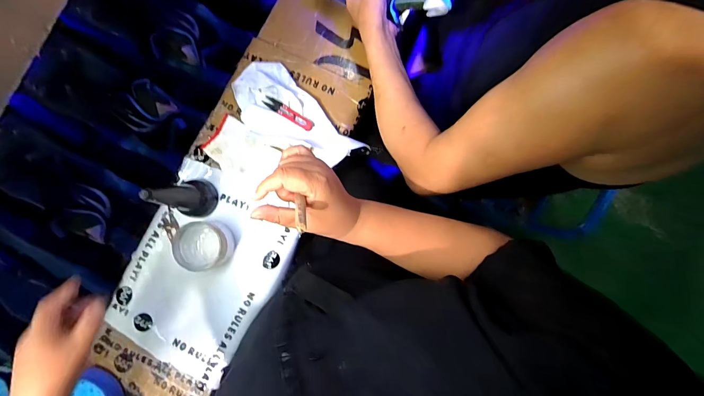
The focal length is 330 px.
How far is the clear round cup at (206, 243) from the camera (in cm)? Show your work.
Edge pixels: (172, 246), (234, 246)
Real size ≈ 10.8 cm
Size in the image = 234 - 172 = 62 px
Depth = focal length × real size / size in the image = 330 × 10.8 / 62 = 57.5 cm
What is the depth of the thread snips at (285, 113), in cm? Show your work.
Edge pixels: (263, 101), (311, 129)
Real size ≈ 10.3 cm
Size in the image = √((311 - 263)² + (129 - 101)²) = 56 px
Depth = focal length × real size / size in the image = 330 × 10.3 / 56 = 60.7 cm
